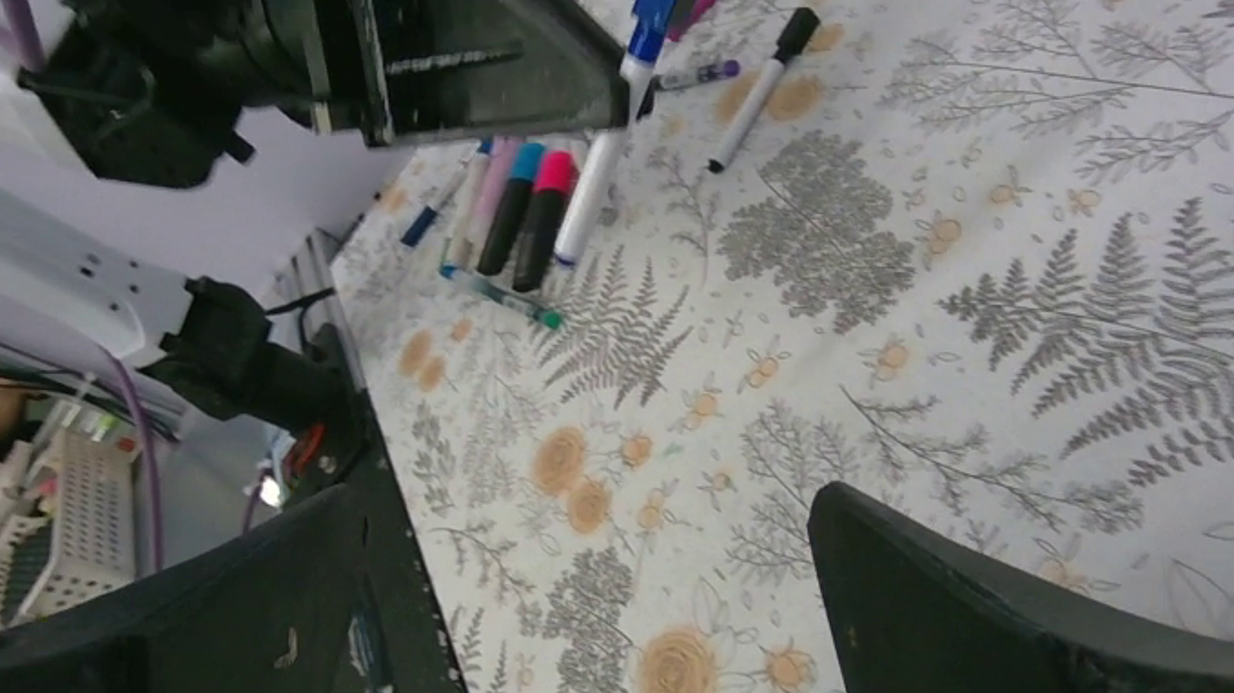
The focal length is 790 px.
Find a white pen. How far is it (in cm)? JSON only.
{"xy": [801, 28], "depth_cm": 43.7}
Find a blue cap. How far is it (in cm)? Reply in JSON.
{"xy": [528, 162], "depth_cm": 58.2}
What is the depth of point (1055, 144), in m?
0.315
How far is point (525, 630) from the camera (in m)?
0.407
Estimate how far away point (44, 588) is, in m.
0.768
